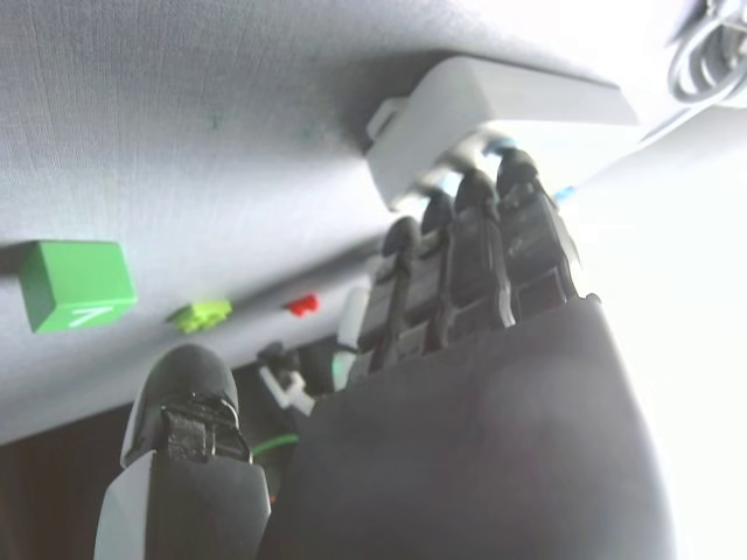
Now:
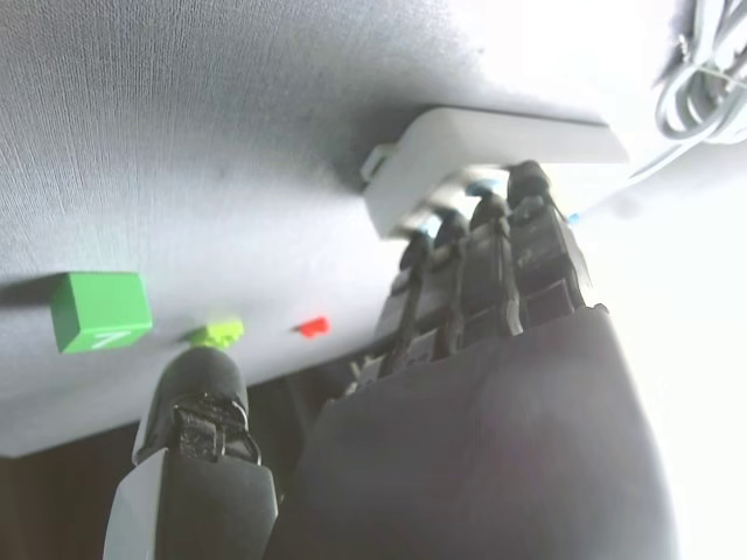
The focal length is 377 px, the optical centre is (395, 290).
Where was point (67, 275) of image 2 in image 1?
[37, 244]
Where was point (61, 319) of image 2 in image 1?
[32, 294]
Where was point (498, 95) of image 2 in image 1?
[517, 44]
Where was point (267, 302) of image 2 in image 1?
[257, 278]
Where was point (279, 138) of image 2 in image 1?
[280, 83]
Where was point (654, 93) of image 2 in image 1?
[668, 53]
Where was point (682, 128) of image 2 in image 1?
[693, 91]
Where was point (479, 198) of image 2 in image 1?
[497, 157]
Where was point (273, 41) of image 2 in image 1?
out of view
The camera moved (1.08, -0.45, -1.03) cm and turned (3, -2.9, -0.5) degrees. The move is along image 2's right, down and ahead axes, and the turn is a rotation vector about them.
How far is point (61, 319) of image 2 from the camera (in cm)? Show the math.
Match in image 1: (32, 294)
Lens distortion: small
With the camera's turn undone = (32, 294) rotated by (-3, 2.9, 0.5) degrees = (66, 310)
Disparity in y = 310 - 319 = -9 px, too small to triangulate
Depth by eye ≈ 14.7 cm
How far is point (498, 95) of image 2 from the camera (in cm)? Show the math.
Match in image 1: (517, 44)
Lens distortion: small
With the camera's turn undone = (517, 44) rotated by (-3, 2.9, 0.5) degrees = (536, 68)
Disparity in x = 536 - 498 = 38 px
Pixels from centre = 536 - 395 = 141 px
Depth = (focal length × move right - pixels from centre × move ahead) / disparity = (377 × 1.08 - 141 × (-1.03)) / 38 = (407.16 - (-145.23)) / 38 = 552.39 / 38 = 14.5 cm
